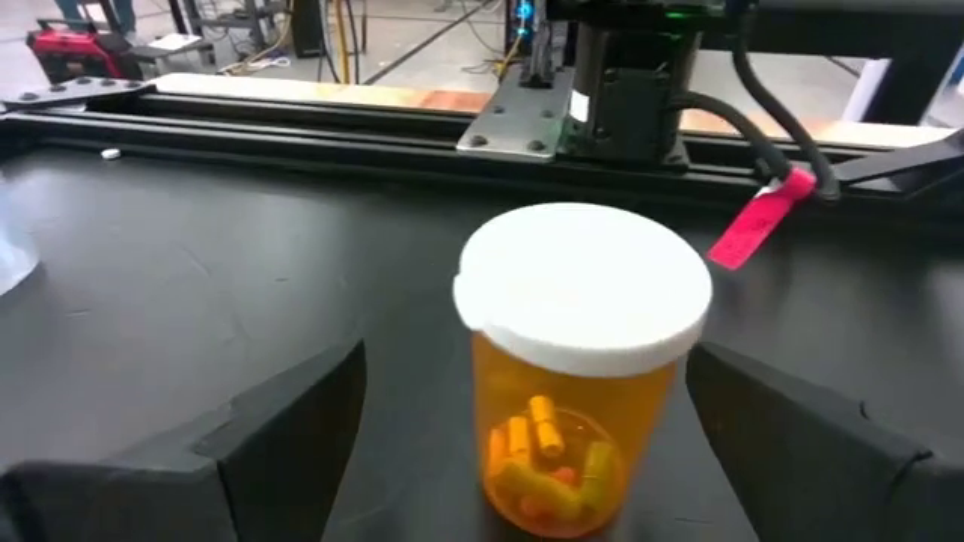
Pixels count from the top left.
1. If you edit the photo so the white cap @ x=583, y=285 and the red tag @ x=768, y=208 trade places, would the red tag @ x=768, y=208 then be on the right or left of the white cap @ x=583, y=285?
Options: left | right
left
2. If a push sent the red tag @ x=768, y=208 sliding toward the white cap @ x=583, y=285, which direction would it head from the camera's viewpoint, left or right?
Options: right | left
left
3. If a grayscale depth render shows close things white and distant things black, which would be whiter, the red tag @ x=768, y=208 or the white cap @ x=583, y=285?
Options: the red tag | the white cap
the white cap
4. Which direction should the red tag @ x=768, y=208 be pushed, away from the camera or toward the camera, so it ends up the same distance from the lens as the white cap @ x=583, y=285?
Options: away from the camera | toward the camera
toward the camera
